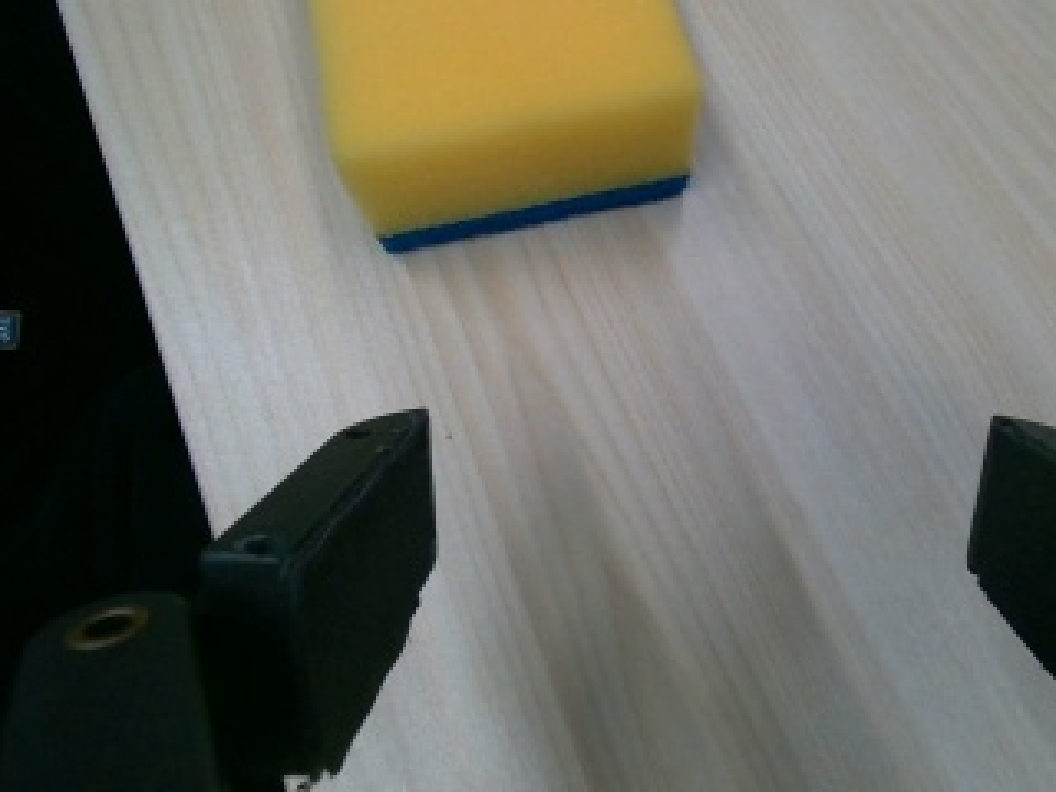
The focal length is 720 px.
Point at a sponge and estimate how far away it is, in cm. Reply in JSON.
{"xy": [509, 107], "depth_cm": 13.0}
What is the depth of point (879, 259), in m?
0.161
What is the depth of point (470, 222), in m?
0.153
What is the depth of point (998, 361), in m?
0.154
